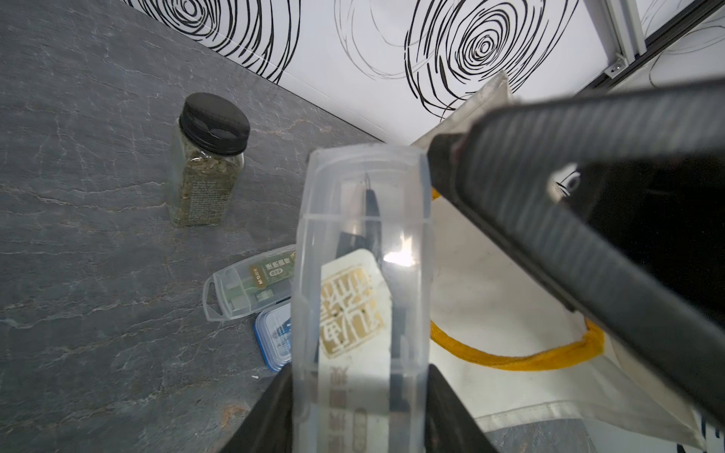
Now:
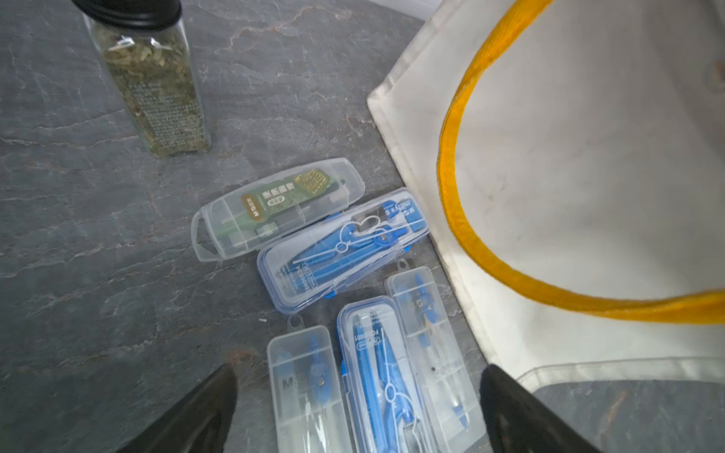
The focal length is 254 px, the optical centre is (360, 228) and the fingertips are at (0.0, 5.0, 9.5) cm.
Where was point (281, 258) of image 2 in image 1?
[278, 320]
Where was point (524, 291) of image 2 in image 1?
[457, 353]
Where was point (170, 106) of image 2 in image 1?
[212, 195]
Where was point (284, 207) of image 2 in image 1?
[282, 278]
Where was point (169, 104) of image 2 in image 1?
[213, 193]
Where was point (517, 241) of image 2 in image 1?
[448, 315]
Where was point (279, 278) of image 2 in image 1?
[275, 338]
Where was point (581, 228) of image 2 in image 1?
[489, 309]
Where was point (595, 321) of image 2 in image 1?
[500, 377]
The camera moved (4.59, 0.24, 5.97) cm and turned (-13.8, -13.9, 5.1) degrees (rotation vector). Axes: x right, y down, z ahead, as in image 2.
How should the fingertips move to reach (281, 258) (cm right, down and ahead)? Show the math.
Match in image 1: (278, 320)
Lens distortion: small
Corrected for the turn = (278, 320) rotated by (13.8, 13.9, -5.1) degrees = (350, 256)
Parallax in x = 350 - 281 = 69 px
Pixels from centre = 350 - 360 = -10 px
Depth = (focal length × move right - pixels from centre × move ahead) / parallax = (254 × 4.59 - (-10) × 5.97) / 69 = (1165.86 - (-59.7)) / 69 = 1225.56 / 69 = 17.8 cm
Right of the camera ≈ -5.5 cm
Down from the camera ≈ 1.9 cm
From the fingertips = (right, down, depth) - fingertips = (-5.5, 1.9, 17.8) - (0.0, 5.0, 9.5) = (-5.5, -3.1, 8.3) cm
Between the fingers? no
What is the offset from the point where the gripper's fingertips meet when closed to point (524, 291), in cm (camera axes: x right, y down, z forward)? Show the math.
Match in image 1: (457, 353)
Lens distortion: small
Corrected for the turn = (457, 353) rotated by (13.8, 13.9, -5.1) degrees = (533, 283)
Parallax in x = 533 - 524 = 9 px, too small to triangulate
Estimated depth ≈ 16.9 cm
Right of the camera ≈ 11.0 cm
Down from the camera ≈ 3.9 cm
From the fingertips = (right, down, depth) - fingertips = (11.0, 3.9, 16.9) - (0.0, 5.0, 9.5) = (11.0, -1.1, 7.4) cm
Between the fingers? no
